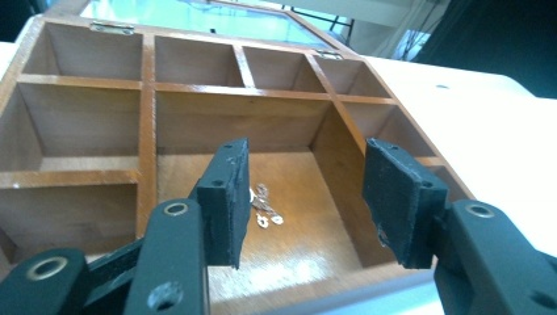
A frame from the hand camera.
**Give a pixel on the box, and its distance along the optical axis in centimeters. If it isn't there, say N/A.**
<84, 121>, 16.6 centimetres

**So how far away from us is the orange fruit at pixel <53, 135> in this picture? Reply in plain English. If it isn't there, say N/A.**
N/A

